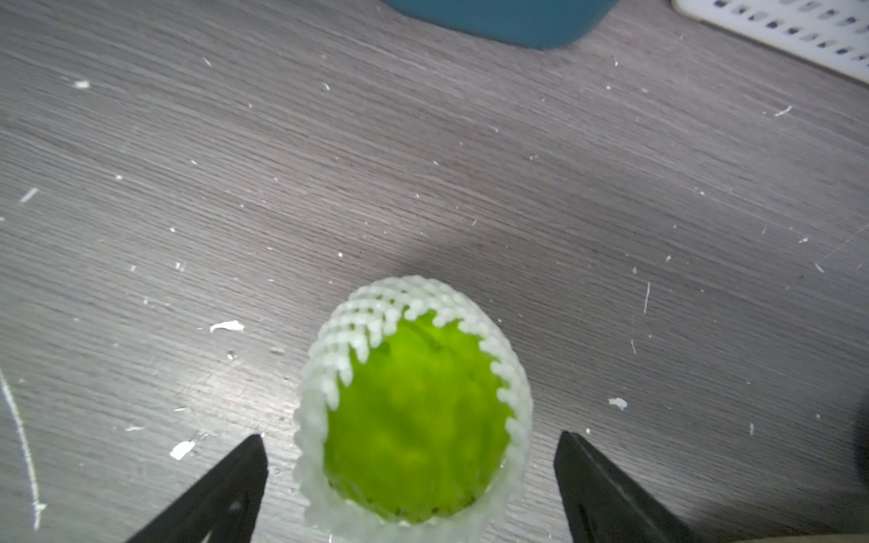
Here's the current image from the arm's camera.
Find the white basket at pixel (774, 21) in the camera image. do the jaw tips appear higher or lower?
Lower.
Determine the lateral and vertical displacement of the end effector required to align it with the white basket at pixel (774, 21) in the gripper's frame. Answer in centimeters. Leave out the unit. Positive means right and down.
[18.7, -12.8]
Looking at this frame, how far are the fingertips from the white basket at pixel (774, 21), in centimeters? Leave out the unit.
26.6
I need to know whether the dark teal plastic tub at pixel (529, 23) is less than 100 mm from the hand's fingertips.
No.
